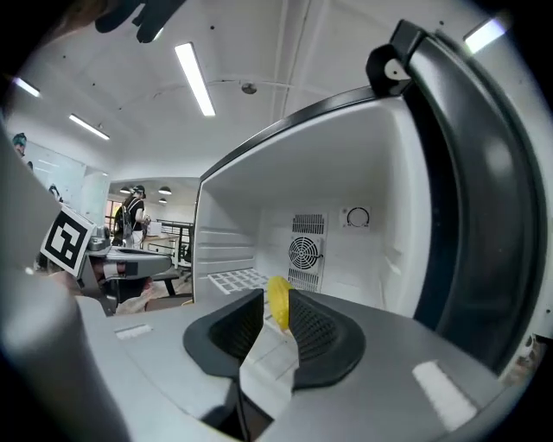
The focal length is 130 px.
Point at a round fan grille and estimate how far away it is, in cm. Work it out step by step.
Location: (304, 254)
Edges: (292, 242), (314, 264)
Size in pixels = √((314 − 292)² + (264 − 242)²) = 31 px
Real size ≈ 7.9 cm
Depth = focal length × real size / size in pixels = 130 × 7.9 / 31 = 33.1 cm
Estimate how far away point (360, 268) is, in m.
0.23
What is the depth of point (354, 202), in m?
0.25
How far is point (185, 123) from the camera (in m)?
2.25
